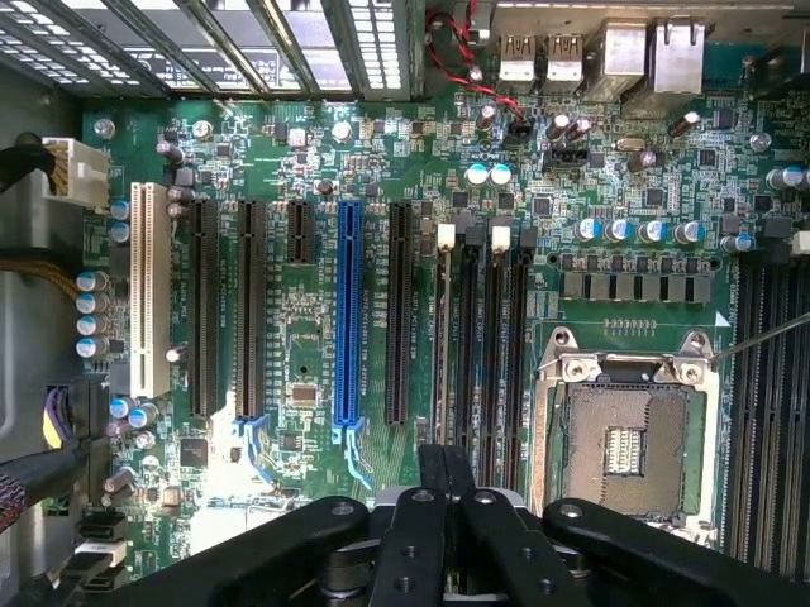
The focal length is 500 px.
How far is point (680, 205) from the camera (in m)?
0.203
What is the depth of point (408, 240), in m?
0.201
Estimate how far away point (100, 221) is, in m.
0.210
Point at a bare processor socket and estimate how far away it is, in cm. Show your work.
Location: (627, 444)
Opposite edges: (535, 424), (717, 432)
Size in pixels = √((717 − 535)² + (432 − 424)²) = 182 px
Actual size ≈ 7.6 cm
Distance from the camera = focal length × actual size ÷ size in pixels = 500 × 7.6 ÷ 182 = 20.9 cm
